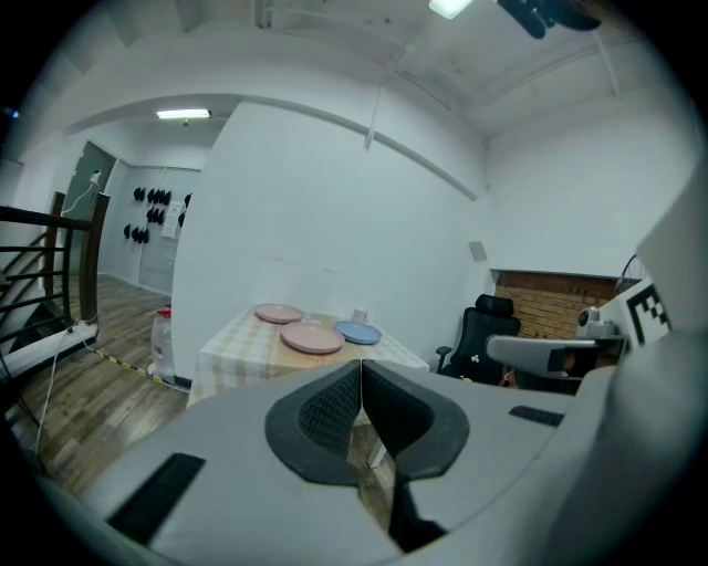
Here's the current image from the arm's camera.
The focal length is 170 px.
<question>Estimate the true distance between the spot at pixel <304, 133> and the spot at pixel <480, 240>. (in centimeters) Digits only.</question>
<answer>174.2</answer>
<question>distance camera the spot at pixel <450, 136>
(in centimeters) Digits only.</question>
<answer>126.4</answer>
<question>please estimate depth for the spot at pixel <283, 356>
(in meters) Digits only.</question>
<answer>0.465</answer>
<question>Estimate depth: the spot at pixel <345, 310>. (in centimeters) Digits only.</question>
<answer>110.5</answer>
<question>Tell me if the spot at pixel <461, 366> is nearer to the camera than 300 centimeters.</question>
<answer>yep</answer>
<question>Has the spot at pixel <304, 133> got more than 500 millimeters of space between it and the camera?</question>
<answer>yep</answer>
